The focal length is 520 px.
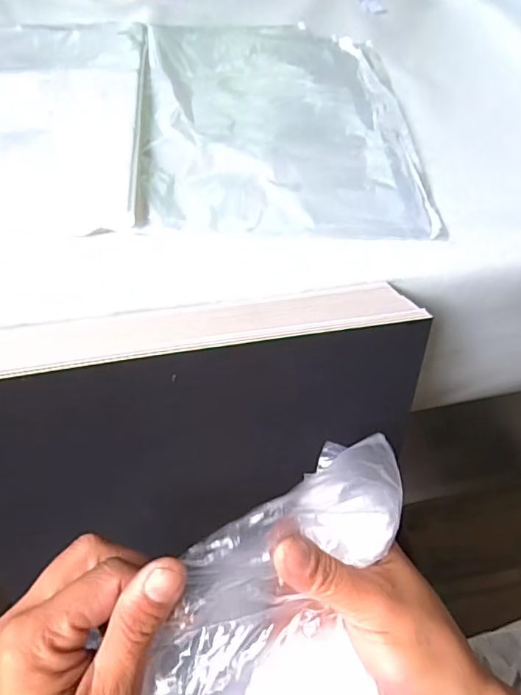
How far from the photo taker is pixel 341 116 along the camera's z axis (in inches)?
16.81

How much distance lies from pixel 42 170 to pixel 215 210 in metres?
0.12

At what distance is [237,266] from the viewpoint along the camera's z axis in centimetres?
31.3

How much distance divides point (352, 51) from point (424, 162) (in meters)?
0.20

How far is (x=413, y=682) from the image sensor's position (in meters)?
0.22

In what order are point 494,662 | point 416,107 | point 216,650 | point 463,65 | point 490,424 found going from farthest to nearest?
1. point 490,424
2. point 463,65
3. point 416,107
4. point 494,662
5. point 216,650

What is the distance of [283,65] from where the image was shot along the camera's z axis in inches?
19.18

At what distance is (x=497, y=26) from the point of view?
0.60 meters

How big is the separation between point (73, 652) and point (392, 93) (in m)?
0.48

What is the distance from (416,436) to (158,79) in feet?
3.18

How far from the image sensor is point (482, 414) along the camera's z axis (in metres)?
1.16

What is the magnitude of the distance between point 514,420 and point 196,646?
3.655ft

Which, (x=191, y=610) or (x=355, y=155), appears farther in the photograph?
(x=355, y=155)

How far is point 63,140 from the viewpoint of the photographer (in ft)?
1.20

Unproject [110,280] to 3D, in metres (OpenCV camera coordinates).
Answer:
(-0.086, -0.038, 0.299)

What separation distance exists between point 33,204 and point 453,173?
0.979ft

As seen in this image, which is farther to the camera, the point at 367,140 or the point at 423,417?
the point at 423,417

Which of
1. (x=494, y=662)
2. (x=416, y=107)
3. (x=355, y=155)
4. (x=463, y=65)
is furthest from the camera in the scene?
(x=463, y=65)

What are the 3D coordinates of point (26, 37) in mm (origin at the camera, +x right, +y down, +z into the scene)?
(-217, -288, 482)

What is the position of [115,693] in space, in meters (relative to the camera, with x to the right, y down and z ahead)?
(-0.053, 0.127, 0.192)

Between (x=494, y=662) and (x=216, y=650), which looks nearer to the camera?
(x=216, y=650)

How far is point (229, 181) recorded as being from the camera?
35.8cm

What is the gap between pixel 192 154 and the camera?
376 mm
